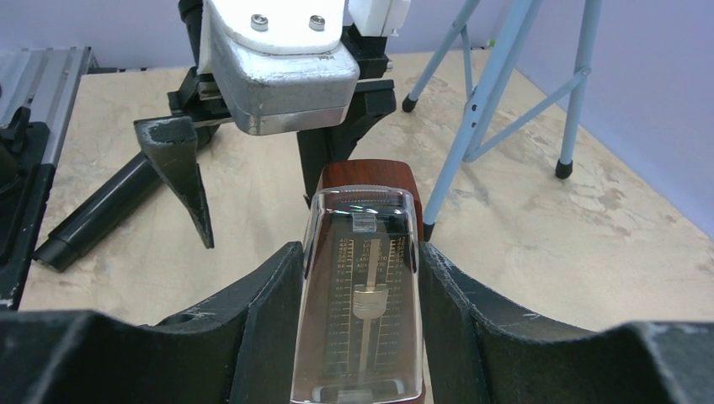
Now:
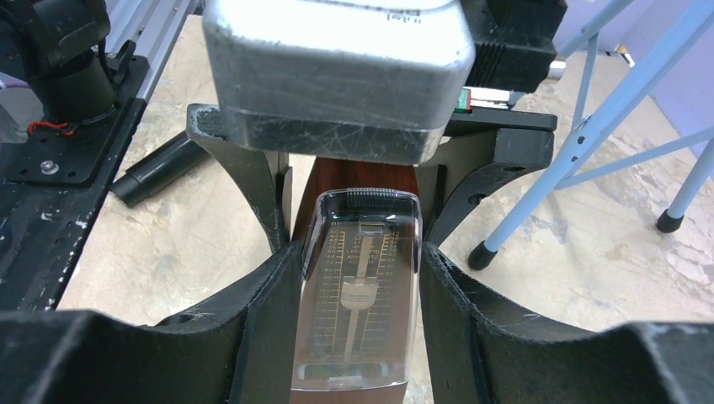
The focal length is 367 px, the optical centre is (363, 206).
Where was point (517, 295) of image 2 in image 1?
[461, 257]
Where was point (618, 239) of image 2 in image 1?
[530, 192]
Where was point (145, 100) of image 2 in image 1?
[52, 164]
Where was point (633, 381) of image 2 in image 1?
on the gripper
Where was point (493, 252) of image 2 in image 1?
[431, 225]
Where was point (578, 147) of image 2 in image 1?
[473, 114]
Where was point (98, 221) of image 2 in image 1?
[26, 295]
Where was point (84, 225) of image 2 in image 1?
[10, 303]
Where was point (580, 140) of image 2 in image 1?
[473, 107]
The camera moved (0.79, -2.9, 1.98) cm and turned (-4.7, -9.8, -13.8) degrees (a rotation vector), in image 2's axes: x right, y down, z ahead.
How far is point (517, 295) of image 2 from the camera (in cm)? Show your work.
In image 1: (461, 257)
Lens distortion: small
Without the rotation = (461, 257) rotated by (4.7, 9.8, 13.8) degrees = (518, 260)
Disparity in y = 260 − 295 = -35 px
Pixels from centre = 260 − 206 = 54 px
Depth = (focal length × move down − pixels from centre × move ahead) ÷ disparity = (367 × (-2.9) − 54 × 1.98) ÷ (-35) = (-1064.3 − 106.92) ÷ (-35) = -1171.22 ÷ (-35) = 33.5 cm
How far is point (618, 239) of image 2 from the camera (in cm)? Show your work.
In image 1: (530, 192)
Lens distortion: small
Without the rotation = (530, 192) rotated by (4.7, 9.8, 13.8) degrees = (615, 212)
Disparity in y = 212 − 239 = -27 px
Pixels from centre = 212 − 206 = 6 px
Depth = (focal length × move down − pixels from centre × move ahead) ÷ disparity = (367 × (-2.9) − 6 × 1.98) ÷ (-27) = (-1064.3 − 11.88) ÷ (-27) = -1076.18 ÷ (-27) = 39.9 cm
